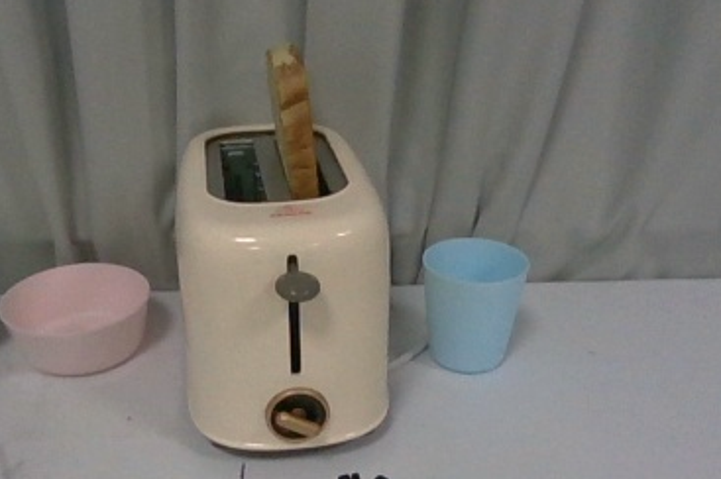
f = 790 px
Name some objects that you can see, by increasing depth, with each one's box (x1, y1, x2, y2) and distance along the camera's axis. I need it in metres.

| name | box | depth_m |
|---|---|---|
| cream toaster | [177, 126, 389, 452] | 0.426 |
| bread slice | [267, 43, 320, 200] | 0.481 |
| blue cup | [422, 238, 528, 373] | 0.546 |

